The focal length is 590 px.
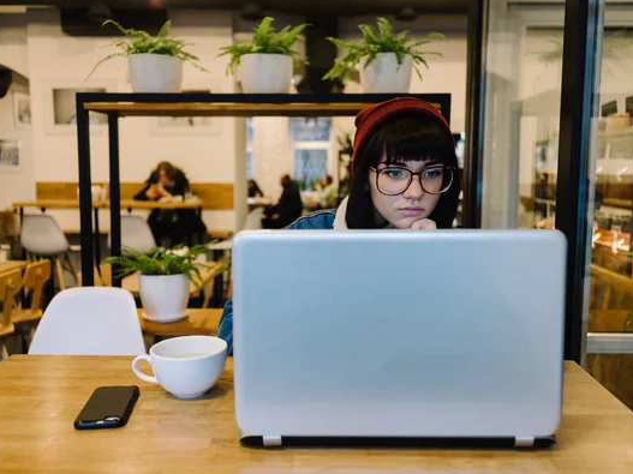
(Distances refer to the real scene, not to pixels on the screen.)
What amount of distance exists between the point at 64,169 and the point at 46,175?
0.71 feet

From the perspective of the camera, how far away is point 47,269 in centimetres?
358

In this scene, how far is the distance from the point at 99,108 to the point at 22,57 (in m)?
5.16

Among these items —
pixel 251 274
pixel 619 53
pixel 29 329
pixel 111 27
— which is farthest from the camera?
pixel 111 27

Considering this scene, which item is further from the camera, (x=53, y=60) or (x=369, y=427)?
(x=53, y=60)

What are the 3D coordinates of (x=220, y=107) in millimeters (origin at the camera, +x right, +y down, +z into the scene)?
(-351, -475, 2161)

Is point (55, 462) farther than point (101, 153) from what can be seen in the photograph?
No

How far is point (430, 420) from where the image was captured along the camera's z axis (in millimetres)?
828

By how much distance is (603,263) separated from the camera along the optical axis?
5.15 feet

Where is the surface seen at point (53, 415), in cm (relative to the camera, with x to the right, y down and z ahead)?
(-44, 30, 98)

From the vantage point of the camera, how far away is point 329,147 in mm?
10163

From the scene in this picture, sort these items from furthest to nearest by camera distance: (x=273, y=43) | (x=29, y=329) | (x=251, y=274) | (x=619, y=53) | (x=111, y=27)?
(x=111, y=27) > (x=29, y=329) > (x=273, y=43) > (x=619, y=53) > (x=251, y=274)

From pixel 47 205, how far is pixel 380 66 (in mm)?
4432

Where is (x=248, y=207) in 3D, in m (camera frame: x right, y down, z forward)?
(-0.87, -0.38, 7.55)

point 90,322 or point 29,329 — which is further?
point 29,329

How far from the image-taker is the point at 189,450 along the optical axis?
2.81ft

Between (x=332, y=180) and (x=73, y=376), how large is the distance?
757 cm

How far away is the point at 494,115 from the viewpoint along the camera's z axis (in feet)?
7.68

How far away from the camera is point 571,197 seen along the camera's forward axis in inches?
54.9

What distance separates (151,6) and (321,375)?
608 centimetres

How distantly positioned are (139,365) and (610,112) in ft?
4.27

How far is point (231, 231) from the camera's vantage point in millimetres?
6400

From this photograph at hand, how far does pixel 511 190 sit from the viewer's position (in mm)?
2254
